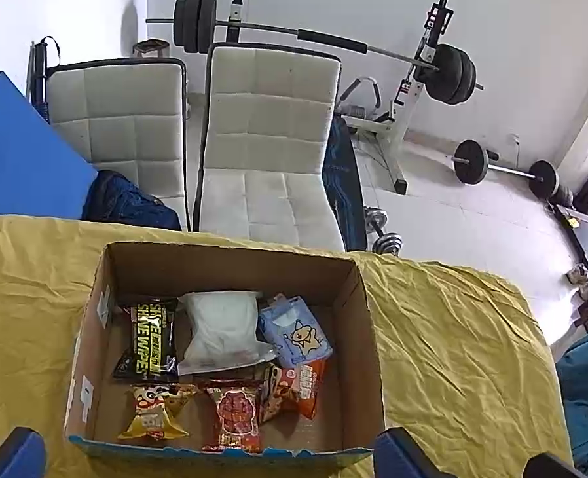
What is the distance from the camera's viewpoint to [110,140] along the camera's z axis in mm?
998

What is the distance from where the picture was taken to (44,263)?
0.542 m

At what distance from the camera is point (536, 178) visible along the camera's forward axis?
2.665 metres

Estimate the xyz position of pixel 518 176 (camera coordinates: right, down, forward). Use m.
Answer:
(1.790, -0.560, 2.821)

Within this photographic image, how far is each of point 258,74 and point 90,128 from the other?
1.638 ft

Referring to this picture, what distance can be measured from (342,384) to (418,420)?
0.449 feet

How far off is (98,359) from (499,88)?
2727 mm

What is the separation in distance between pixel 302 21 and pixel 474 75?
3.011 ft

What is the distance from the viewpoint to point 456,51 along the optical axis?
178.8cm

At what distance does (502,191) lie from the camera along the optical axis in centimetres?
256.6

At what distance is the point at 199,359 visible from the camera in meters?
0.466

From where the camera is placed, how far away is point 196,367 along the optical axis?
46.7 cm

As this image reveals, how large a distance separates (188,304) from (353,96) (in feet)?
6.776

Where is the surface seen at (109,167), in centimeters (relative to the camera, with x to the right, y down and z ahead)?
(-50.6, -21.7, 104.4)

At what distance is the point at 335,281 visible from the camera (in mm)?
562

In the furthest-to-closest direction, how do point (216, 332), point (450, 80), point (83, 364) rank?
point (450, 80) → point (216, 332) → point (83, 364)

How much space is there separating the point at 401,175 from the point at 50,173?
1.836 meters

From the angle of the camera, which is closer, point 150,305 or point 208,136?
point 150,305

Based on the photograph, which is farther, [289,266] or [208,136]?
[208,136]

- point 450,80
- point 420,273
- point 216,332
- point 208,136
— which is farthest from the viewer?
point 450,80

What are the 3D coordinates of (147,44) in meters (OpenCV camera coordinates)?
(-0.677, -1.030, 1.799)

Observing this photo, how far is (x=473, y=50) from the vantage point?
2.093m

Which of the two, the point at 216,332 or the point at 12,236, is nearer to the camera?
the point at 216,332
